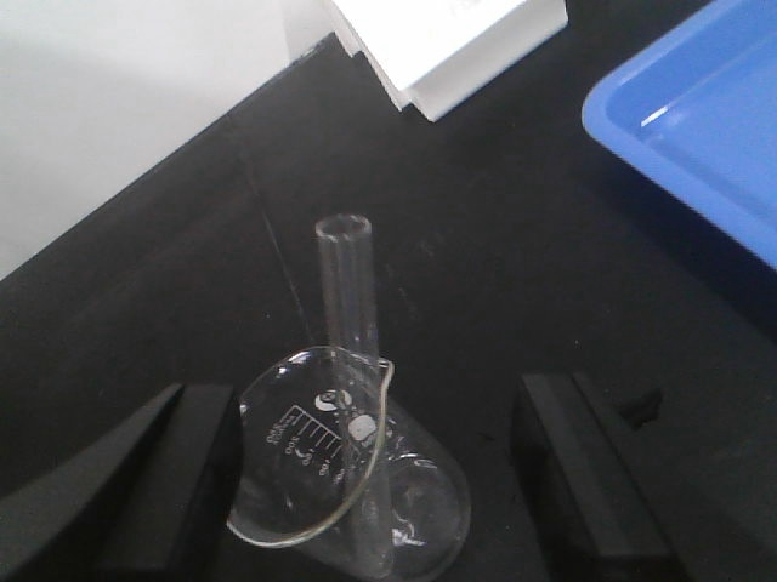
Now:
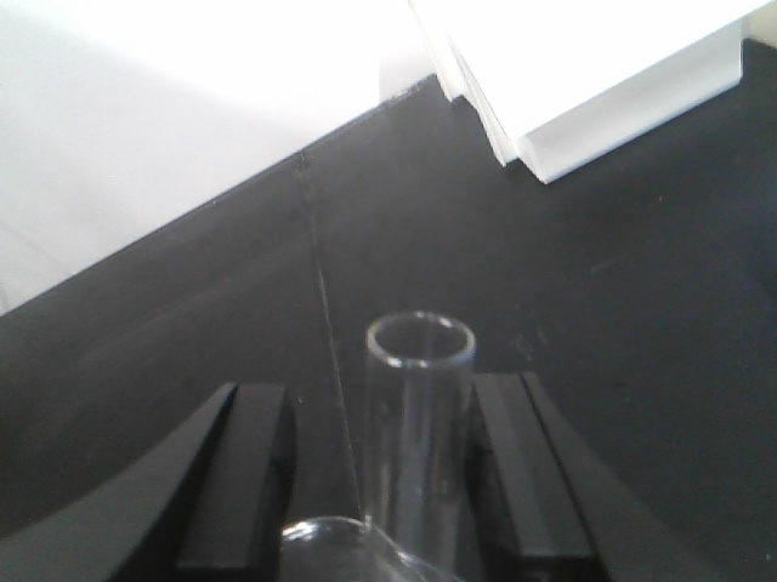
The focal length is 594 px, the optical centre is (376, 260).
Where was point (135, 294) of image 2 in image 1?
[101, 261]
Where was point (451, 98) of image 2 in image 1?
[351, 54]
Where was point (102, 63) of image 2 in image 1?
[32, 57]
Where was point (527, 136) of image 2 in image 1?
[413, 86]
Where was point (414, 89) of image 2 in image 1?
[318, 46]
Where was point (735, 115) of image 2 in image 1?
[564, 51]
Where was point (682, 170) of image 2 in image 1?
[528, 99]
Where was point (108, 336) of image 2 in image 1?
[87, 300]
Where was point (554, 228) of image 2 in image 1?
[442, 156]
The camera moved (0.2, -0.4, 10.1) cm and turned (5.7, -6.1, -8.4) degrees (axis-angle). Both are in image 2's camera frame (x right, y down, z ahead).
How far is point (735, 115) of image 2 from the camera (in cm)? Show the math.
Match in image 1: (564, 51)
Lens distortion: small
Without the rotation = (564, 51) rotated by (-5.7, 6.1, 8.4) degrees = (655, 142)
Disparity in x = 655 − 735 = -80 px
Pixels from centre = 655 − 376 = 279 px
Depth = (focal length × move right − pixels from centre × move ahead) ÷ disparity = (594 × 0.2 − 279 × 10.1) ÷ (-80) = (118.8 − 2817.9) ÷ (-80) = -2699.1 ÷ (-80) = 33.7 cm
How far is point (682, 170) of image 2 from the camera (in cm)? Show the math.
Match in image 1: (528, 99)
Lens distortion: small
Without the rotation = (528, 99) rotated by (-5.7, 6.1, 8.4) degrees = (612, 185)
Disparity in x = 612 − 682 = -70 px
Pixels from centre = 612 − 376 = 236 px
Depth = (focal length × move right − pixels from centre × move ahead) ÷ disparity = (594 × 0.2 − 236 × 10.1) ÷ (-70) = (118.8 − 2383.6) ÷ (-70) = -2264.8 ÷ (-70) = 32.4 cm
